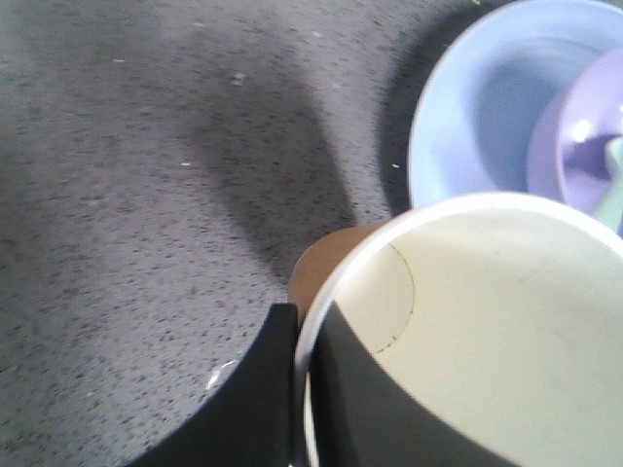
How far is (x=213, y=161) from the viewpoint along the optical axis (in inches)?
10.35

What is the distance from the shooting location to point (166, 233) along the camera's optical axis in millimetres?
253

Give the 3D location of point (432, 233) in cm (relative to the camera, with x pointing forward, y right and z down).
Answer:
(16.0, 4.4, 0.7)

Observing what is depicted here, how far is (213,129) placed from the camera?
0.266 m

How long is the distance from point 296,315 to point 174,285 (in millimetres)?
158

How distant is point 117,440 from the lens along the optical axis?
234 millimetres

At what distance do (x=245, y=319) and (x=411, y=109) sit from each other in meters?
0.156

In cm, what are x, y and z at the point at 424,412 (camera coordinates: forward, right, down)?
(7.1, 1.8, 3.0)

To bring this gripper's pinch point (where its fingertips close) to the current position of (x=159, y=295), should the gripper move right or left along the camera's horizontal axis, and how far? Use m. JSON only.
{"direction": "left", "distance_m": 0.073}

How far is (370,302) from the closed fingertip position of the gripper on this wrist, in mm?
97

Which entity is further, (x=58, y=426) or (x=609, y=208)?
(x=609, y=208)

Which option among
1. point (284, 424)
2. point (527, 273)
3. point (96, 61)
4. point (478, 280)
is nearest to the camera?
point (284, 424)

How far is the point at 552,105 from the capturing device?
259 mm

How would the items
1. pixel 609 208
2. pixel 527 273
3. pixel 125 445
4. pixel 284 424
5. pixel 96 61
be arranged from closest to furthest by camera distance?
pixel 284 424, pixel 527 273, pixel 125 445, pixel 96 61, pixel 609 208

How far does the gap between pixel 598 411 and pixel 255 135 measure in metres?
0.202

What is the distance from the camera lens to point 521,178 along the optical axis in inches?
11.20

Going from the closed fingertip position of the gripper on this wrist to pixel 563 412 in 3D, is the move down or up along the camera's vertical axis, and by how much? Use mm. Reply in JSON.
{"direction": "down", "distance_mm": 22}

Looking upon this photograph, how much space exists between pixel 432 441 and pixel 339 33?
0.263 metres

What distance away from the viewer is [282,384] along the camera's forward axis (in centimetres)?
7.9

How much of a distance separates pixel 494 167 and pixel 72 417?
26.1 cm

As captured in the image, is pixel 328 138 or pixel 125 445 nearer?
pixel 125 445

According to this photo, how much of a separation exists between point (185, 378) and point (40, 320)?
7.6cm

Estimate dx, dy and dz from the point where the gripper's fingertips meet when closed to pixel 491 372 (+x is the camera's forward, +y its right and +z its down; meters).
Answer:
(0.030, 0.059, 0.020)

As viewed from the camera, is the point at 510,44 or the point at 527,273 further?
the point at 510,44

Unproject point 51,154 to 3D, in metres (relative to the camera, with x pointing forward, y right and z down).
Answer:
(0.249, -0.128, -0.030)

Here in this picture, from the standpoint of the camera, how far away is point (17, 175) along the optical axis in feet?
0.802

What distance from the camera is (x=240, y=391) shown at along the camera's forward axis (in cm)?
7.7
